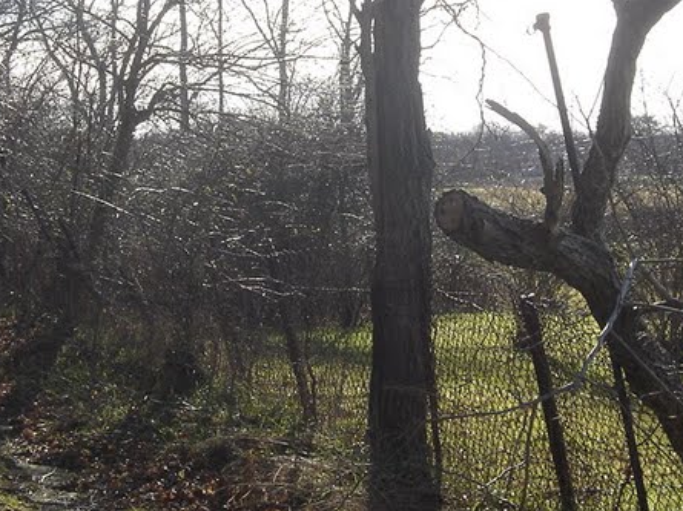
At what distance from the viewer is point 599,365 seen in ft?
24.1

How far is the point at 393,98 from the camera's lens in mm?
9063

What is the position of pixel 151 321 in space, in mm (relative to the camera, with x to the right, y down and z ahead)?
(-2199, 763, 15160)

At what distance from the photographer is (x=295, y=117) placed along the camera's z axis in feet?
52.1

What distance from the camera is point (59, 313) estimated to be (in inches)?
711

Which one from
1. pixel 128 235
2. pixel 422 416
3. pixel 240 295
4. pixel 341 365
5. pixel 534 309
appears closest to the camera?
pixel 534 309

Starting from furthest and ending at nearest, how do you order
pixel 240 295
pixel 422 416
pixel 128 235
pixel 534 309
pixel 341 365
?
pixel 128 235 → pixel 240 295 → pixel 341 365 → pixel 422 416 → pixel 534 309

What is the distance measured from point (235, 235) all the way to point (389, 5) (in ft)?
19.3

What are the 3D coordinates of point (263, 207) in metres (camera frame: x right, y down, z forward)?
(-0.87, -0.53, 14.60)

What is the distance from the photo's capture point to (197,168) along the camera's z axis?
16.0m

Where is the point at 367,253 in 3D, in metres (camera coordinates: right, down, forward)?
(0.27, -0.02, 13.36)

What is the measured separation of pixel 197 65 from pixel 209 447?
742cm

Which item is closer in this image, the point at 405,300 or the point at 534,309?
the point at 534,309

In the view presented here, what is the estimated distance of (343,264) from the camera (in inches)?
554

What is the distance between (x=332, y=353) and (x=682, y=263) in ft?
15.4

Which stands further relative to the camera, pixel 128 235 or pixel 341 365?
pixel 128 235

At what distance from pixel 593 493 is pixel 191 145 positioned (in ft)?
33.8

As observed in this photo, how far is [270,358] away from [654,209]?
13.8ft

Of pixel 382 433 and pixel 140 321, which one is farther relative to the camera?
pixel 140 321

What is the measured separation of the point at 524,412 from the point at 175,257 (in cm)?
816

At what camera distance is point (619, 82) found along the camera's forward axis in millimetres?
7320

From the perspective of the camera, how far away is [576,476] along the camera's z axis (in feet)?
24.6

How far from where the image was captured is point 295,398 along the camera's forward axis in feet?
39.4
